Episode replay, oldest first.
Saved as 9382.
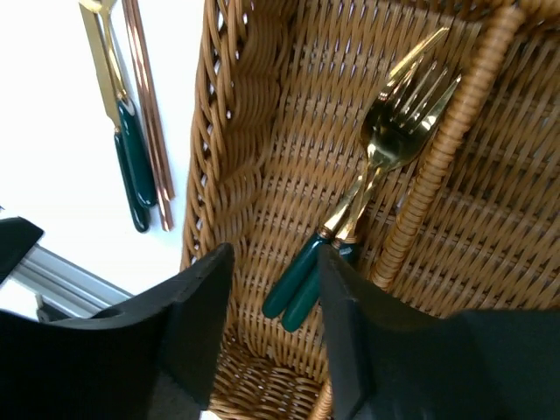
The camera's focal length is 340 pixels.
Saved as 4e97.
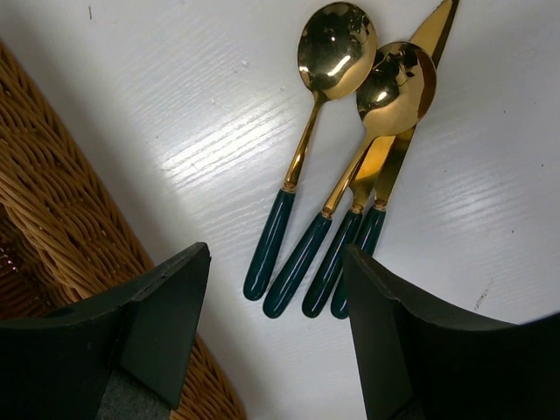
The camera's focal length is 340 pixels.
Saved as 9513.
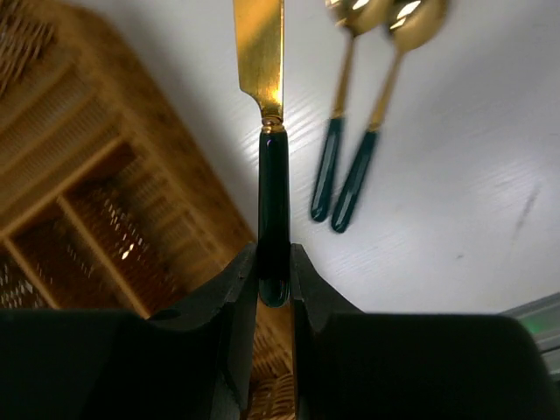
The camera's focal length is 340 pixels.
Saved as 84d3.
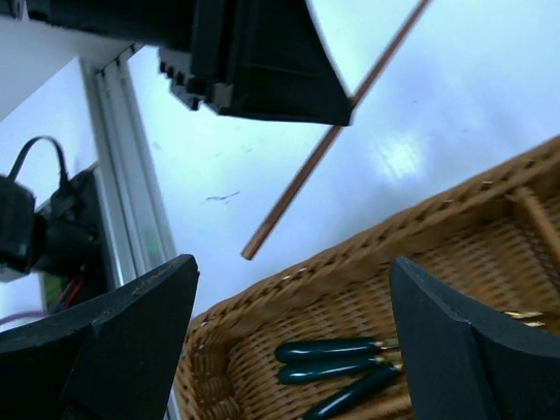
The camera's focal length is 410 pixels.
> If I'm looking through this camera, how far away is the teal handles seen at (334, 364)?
The teal handles seen at (334, 364) sits about 11.4 inches away.
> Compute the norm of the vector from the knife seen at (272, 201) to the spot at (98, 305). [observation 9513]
Just about 11.7 inches.
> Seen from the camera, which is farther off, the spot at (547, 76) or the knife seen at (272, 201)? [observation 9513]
That's the spot at (547, 76).
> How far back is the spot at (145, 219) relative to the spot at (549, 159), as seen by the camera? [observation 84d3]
About 9.1 inches.
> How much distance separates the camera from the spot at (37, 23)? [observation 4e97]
8.0 inches or so.
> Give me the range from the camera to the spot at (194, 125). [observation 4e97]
Approximately 8.2 inches.
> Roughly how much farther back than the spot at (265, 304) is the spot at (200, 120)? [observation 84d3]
The spot at (200, 120) is farther by 6.2 inches.
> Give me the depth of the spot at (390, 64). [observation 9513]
The depth is 9.2 inches.
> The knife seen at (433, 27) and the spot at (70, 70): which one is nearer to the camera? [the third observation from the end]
The nearer one is the knife seen at (433, 27).
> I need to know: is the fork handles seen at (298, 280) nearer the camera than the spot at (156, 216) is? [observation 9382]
Yep
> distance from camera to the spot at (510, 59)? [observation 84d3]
Roughly 12.0 inches from the viewpoint.
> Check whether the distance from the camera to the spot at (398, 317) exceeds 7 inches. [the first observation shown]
Nope
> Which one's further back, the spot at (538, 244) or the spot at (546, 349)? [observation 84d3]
I'd go with the spot at (538, 244).
